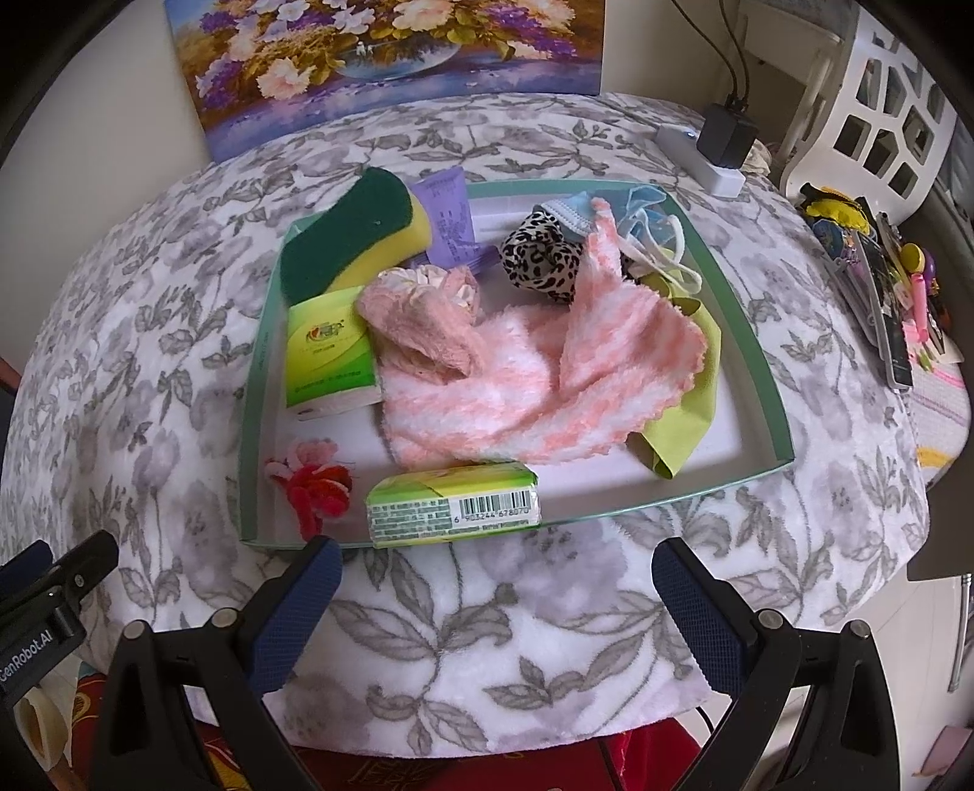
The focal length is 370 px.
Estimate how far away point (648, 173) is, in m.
0.29
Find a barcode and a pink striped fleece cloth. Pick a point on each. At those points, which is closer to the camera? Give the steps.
Barcode: pixel (488, 504), depth ≈ 13.3 cm
Pink striped fleece cloth: pixel (559, 386), depth ≈ 18.6 cm
Comparison: 13.3 < 18.6
Answer: barcode
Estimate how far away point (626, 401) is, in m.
0.16
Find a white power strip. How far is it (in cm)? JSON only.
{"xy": [677, 141], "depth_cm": 28.8}
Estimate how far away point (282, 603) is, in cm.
6.9
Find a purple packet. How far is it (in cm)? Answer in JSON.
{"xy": [441, 193], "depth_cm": 21.3}
